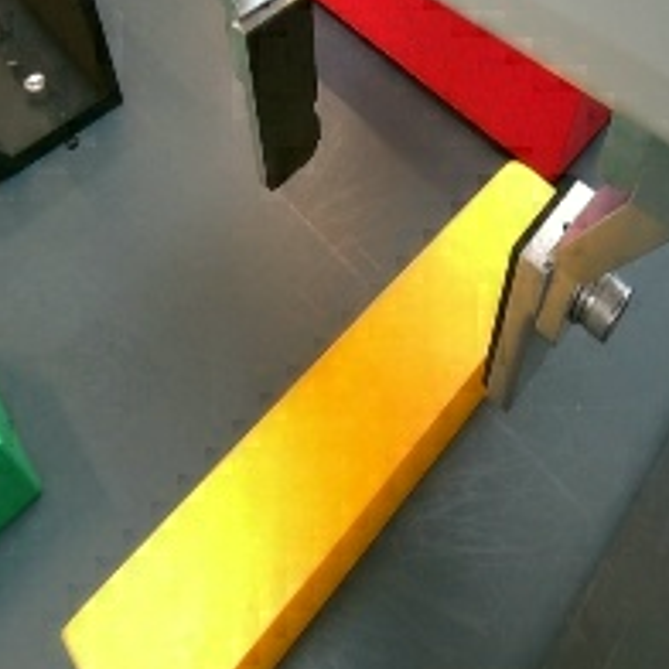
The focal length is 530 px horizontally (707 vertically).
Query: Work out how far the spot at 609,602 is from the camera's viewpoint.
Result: 6 inches
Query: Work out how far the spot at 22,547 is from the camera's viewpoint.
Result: 7 inches
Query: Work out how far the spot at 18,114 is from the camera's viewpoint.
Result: 11 inches
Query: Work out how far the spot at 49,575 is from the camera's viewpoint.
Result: 7 inches
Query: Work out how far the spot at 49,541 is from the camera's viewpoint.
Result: 7 inches
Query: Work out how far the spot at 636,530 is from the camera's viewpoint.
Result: 7 inches
